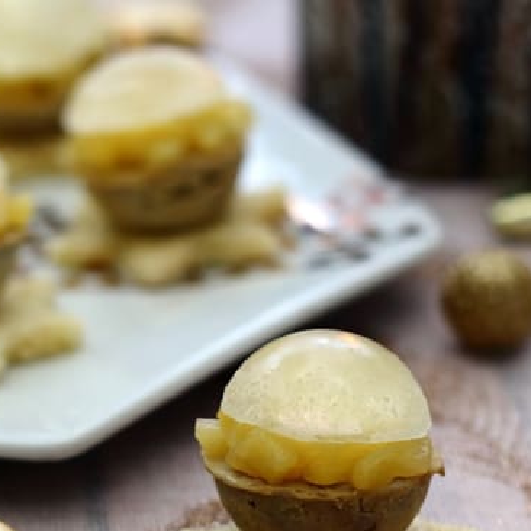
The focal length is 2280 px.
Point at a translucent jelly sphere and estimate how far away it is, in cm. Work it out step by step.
Position in the image: (328, 390)
Edge pixels: (229, 380), (425, 401)
Span in pixels = √((425 - 229)² + (401 - 380)²) = 197 px
Physical span ≈ 3.6 cm
Depth = focal length × physical span / span in pixels = 2280 × 3.6 / 197 = 41.7 cm
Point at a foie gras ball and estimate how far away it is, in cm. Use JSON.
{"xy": [321, 449], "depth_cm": 41.2}
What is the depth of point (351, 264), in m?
0.554
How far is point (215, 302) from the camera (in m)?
0.546
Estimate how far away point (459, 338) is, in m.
0.539
